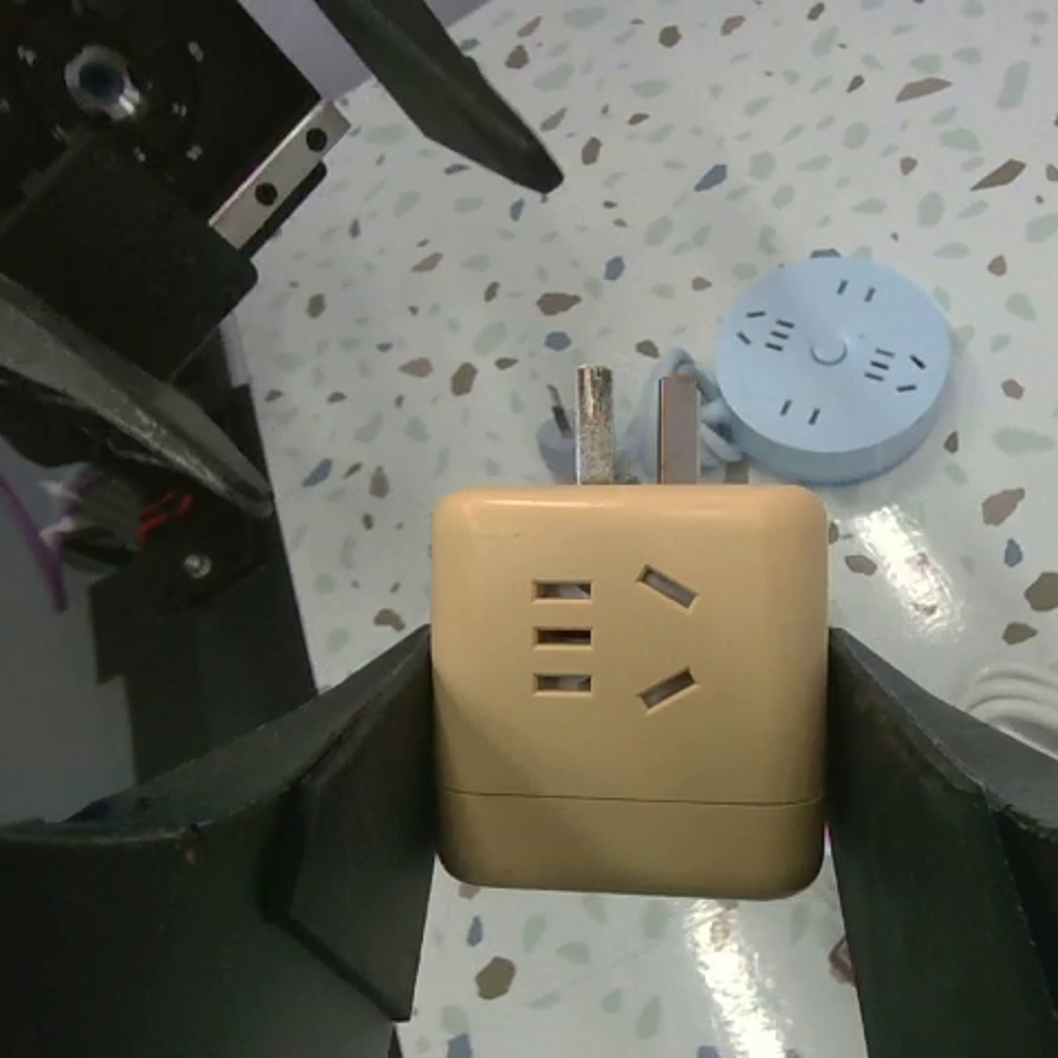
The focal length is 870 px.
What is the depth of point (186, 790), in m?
0.08
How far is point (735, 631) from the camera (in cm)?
11.4
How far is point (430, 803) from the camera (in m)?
0.13
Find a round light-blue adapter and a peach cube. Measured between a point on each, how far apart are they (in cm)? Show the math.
Round light-blue adapter: at (832, 364), depth ≈ 37.0 cm
Peach cube: at (631, 684), depth ≈ 11.6 cm
Gap in the image plane ≈ 12.5 cm
Depth gap = 37.0 − 11.6 = 25.4 cm
Straight-line distance = √(gap in the image plane² + depth gap²) = √(12.5² + 25.4²) = 28.3 cm
